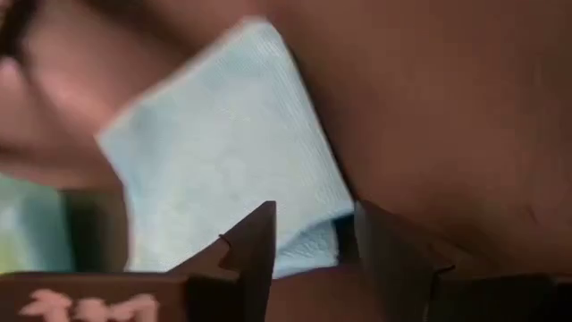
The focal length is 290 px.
the spot at column 39, row 220 camera range = 246 mm.
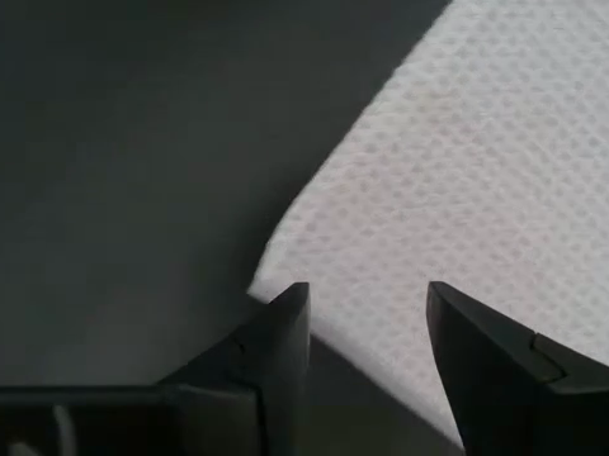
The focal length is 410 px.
the spot at column 237, row 313 camera range = 180 mm.
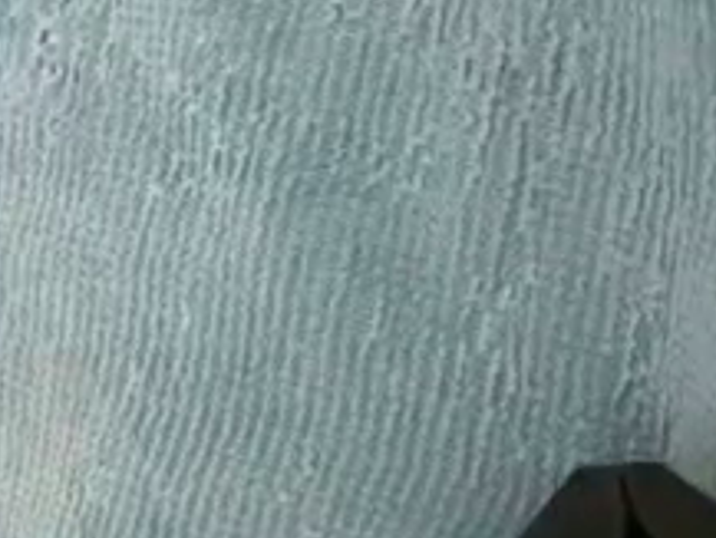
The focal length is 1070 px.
the spot at column 658, row 209 camera range = 103 mm.
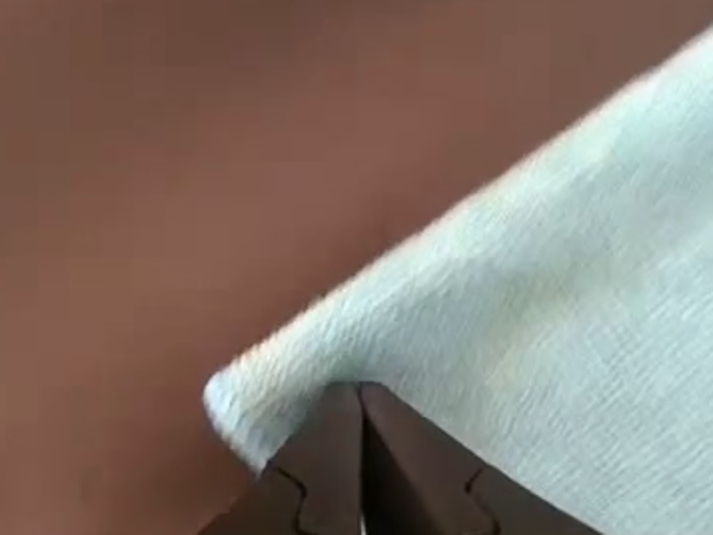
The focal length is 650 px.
the spot at column 690, row 268 camera range = 126 mm.
